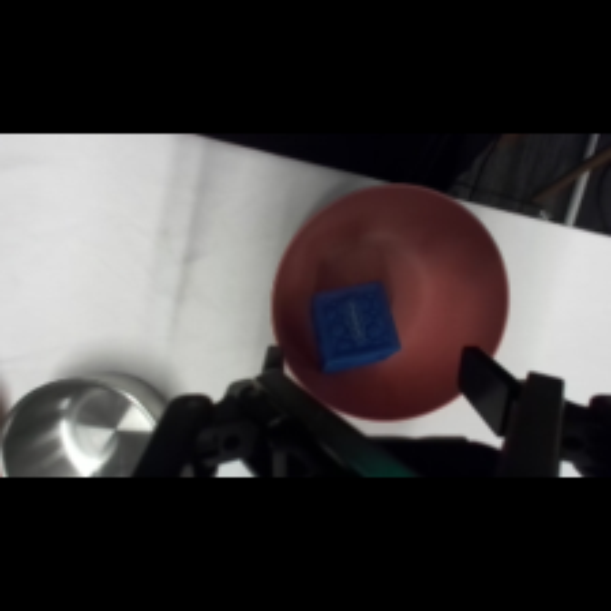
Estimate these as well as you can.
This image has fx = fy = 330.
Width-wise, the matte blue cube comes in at 0.059 meters.
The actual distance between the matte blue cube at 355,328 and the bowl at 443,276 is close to 0.094 meters.
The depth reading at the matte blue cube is 0.263 meters.
